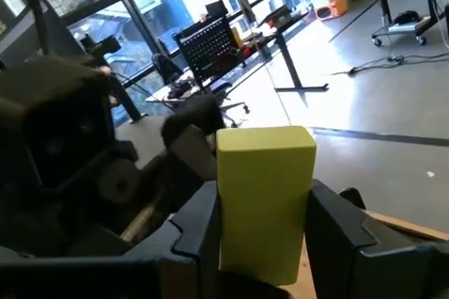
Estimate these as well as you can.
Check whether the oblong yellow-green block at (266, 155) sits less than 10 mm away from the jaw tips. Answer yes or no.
no

